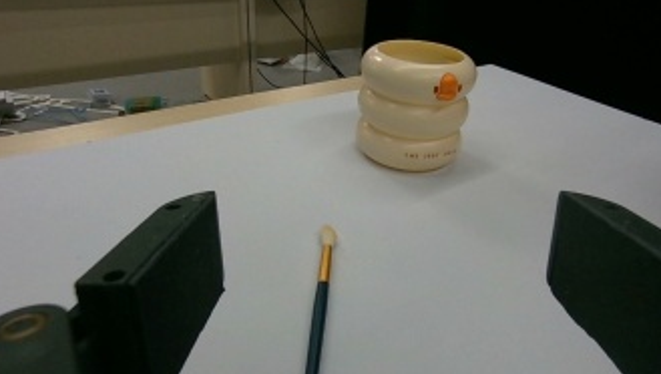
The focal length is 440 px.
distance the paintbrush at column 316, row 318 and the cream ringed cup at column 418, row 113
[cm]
20.0 centimetres or so.
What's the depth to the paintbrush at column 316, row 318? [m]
The camera is 0.251 metres from the paintbrush at column 316, row 318.
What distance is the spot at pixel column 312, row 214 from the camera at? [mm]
Roughly 344 millimetres from the viewpoint.
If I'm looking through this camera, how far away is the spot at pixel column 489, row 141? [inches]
Close to 18.4 inches.
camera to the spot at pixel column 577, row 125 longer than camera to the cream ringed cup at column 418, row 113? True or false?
true
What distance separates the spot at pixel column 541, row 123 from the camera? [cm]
Depth: 51.8 centimetres.
